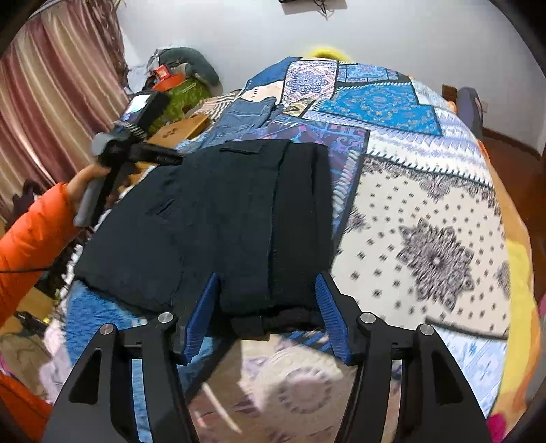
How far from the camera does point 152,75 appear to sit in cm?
123.9

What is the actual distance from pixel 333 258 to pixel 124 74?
2337 millimetres

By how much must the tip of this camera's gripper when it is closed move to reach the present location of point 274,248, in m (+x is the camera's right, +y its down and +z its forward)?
(0.004, -0.022, 0.011)

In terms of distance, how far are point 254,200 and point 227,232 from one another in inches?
1.36

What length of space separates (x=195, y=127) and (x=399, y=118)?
2.366 feet

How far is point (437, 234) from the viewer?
17.7 centimetres

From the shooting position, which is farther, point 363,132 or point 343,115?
point 343,115

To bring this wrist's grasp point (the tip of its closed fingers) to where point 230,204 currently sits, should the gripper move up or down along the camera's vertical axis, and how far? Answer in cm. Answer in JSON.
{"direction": "up", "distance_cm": 5.6}

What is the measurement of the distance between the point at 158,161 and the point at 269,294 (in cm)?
22.5

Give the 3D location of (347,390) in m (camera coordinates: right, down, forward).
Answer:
(0.047, 0.096, 0.089)

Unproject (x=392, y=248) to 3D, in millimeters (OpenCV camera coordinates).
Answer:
(117, 20, 171)

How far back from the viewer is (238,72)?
4.431 feet

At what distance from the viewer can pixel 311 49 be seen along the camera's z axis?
104.0 cm

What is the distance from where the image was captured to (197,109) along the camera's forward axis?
100.1cm

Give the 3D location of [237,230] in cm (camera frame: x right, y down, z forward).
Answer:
(-2.2, 0.3, 15.5)

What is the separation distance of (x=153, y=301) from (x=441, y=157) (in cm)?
39.9

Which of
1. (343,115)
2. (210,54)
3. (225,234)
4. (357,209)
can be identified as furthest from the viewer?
(210,54)

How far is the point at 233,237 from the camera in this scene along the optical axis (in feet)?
0.500

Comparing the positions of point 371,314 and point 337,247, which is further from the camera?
point 337,247

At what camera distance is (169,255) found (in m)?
0.158

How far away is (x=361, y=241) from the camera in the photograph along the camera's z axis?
175mm

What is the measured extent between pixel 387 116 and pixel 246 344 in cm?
43.9

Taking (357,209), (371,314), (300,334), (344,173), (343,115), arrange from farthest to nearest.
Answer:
(343,115) → (344,173) → (357,209) → (300,334) → (371,314)

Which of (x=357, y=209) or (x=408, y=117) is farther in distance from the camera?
(x=408, y=117)

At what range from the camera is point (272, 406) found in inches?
3.38

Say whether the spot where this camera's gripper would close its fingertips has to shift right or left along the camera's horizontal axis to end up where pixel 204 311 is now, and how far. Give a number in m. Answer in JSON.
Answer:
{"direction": "left", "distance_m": 0.030}

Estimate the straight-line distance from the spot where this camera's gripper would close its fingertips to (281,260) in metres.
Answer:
0.018
